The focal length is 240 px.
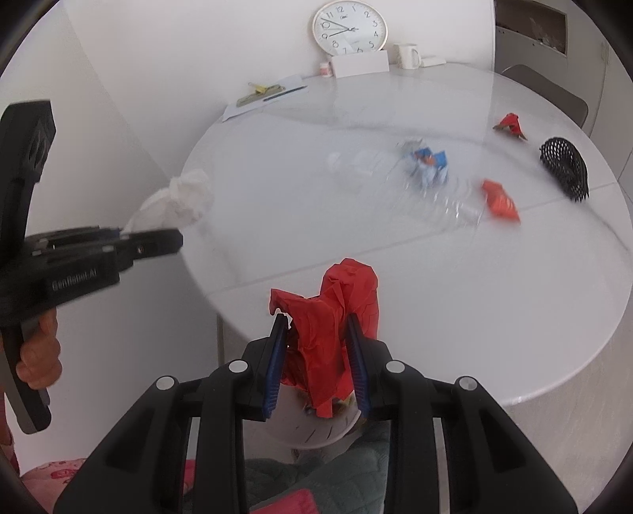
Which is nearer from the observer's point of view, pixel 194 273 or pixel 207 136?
pixel 194 273

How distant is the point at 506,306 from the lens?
0.21 m

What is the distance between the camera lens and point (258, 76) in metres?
0.69

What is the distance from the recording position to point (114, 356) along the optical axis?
49.6 cm

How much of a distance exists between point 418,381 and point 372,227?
260 millimetres

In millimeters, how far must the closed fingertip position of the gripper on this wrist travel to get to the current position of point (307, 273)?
170

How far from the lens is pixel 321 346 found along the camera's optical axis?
0.342 ft

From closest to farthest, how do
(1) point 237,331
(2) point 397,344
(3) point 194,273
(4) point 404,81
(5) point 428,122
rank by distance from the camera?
(2) point 397,344 → (1) point 237,331 → (3) point 194,273 → (5) point 428,122 → (4) point 404,81

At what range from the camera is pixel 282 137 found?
1.609 feet

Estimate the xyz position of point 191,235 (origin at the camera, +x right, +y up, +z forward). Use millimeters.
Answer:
(-217, 46, 393)

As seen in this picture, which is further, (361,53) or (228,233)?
(361,53)

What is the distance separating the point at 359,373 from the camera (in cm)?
7.9

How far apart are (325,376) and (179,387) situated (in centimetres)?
6.6

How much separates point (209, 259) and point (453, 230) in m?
0.35

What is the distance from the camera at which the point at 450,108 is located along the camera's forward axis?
0.44 m

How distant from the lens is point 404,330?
23.5 cm

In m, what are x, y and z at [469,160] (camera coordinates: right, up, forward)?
(0.268, 0.174, 0.336)

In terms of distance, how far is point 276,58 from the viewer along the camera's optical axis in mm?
646

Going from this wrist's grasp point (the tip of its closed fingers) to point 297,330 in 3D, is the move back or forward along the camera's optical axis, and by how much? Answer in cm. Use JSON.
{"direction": "back", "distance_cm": 2.5}

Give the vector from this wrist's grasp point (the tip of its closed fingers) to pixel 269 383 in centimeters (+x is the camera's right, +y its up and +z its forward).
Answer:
(-1.6, -0.4, -5.7)

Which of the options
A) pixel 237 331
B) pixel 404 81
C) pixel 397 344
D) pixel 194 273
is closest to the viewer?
pixel 397 344

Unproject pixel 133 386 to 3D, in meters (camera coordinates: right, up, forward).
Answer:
(-0.556, -0.384, 0.525)

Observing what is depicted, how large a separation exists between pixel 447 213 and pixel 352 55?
0.68 meters

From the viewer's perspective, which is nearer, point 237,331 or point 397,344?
point 397,344

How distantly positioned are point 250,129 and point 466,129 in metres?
0.52

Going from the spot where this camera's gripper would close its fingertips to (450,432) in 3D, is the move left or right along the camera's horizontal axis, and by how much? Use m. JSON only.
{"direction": "right", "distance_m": 0.042}

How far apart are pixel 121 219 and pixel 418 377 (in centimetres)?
94.1
